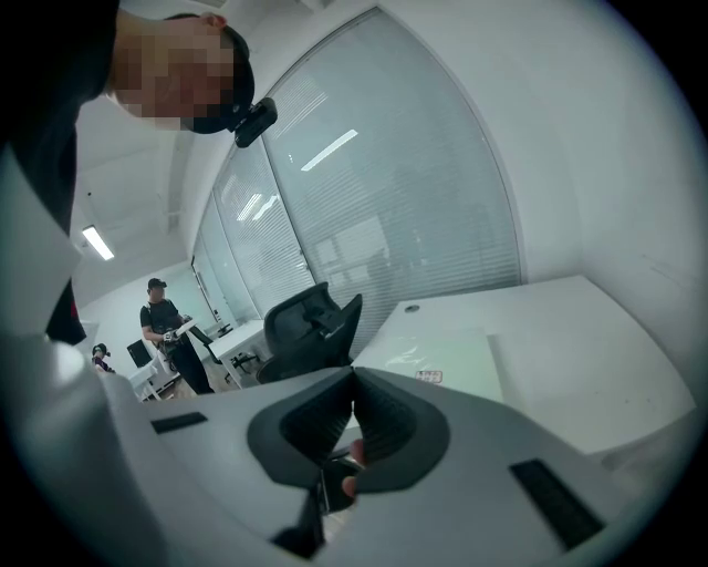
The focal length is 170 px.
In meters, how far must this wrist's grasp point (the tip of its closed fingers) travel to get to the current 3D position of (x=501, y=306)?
0.58

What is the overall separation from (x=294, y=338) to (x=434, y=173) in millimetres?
795

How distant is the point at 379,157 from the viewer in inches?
23.77

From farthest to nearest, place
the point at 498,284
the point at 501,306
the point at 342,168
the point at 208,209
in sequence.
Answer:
the point at 208,209
the point at 342,168
the point at 498,284
the point at 501,306

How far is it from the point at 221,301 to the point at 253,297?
1344 millimetres

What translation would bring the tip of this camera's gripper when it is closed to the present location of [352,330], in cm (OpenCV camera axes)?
(-0.2, 16.4, 64.2)

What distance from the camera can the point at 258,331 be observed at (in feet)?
4.30

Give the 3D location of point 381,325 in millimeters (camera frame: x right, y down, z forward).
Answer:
(151, 235, 920)

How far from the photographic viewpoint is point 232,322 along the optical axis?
2383mm

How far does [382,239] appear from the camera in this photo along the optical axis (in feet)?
2.43

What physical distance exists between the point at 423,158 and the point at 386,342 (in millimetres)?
695

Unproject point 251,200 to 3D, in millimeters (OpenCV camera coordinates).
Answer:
(-801, -644, 1106)

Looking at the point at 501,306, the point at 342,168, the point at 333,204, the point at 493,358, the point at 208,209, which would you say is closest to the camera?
the point at 493,358

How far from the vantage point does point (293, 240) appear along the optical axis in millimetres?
1017

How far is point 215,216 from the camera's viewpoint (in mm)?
1522

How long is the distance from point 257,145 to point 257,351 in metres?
2.64

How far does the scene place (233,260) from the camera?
157.0cm

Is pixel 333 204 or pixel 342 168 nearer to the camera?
pixel 342 168

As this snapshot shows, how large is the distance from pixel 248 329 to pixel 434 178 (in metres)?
1.88

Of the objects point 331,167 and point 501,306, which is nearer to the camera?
point 501,306

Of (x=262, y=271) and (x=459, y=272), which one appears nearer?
(x=459, y=272)

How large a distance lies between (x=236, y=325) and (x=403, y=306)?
2.70 meters

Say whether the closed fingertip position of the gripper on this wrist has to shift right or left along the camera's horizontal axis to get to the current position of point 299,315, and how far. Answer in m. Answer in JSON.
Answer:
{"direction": "left", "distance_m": 0.184}

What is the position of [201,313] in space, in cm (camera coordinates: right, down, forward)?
(-344.1, 68.9, 296.3)

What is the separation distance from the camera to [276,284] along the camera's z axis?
1289mm

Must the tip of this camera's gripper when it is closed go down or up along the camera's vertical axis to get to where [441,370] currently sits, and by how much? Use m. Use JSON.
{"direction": "down", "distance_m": 0.145}

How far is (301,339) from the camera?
0.48 meters
